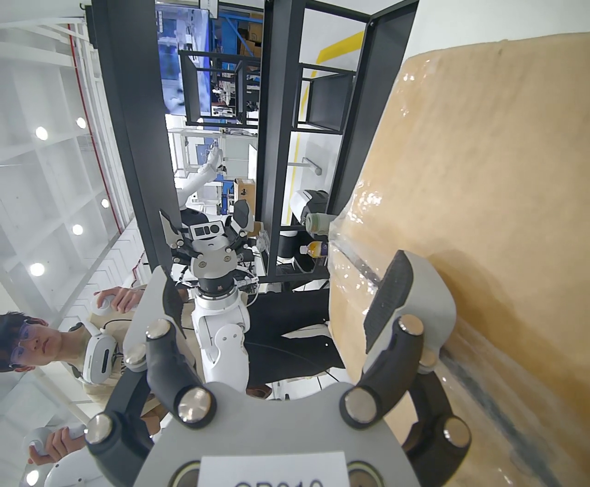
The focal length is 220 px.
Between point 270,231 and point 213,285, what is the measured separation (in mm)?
312

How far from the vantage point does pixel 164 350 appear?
0.229ft

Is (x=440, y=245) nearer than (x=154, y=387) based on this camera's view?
No

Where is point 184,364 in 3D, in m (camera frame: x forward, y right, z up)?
(0.069, -0.033, -0.038)

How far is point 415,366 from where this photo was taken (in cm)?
6.5

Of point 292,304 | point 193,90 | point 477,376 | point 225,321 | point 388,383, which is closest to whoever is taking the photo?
point 388,383

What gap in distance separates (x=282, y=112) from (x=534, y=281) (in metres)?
0.498

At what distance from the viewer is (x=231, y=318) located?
40.7 centimetres

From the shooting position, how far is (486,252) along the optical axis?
0.090 metres

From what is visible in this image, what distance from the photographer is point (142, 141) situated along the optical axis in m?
0.497

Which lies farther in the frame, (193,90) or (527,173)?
(193,90)

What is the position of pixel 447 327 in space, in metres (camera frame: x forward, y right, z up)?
(0.076, 0.055, -0.030)

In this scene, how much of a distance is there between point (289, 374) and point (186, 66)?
154.0 centimetres

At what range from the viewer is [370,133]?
76.9 cm

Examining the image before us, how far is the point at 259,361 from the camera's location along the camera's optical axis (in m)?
0.734

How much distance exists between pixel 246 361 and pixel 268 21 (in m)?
0.829

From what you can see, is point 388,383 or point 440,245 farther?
point 440,245

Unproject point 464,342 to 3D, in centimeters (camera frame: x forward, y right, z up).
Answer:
(9.5, 7.6, -4.4)

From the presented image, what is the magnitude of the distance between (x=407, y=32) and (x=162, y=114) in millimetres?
739

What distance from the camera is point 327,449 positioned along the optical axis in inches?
1.93

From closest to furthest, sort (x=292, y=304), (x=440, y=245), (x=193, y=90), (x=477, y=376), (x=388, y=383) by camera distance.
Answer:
(x=388, y=383) < (x=477, y=376) < (x=440, y=245) < (x=292, y=304) < (x=193, y=90)

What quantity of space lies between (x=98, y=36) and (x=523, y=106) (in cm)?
58.3

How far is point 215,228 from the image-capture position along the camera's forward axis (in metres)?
0.432
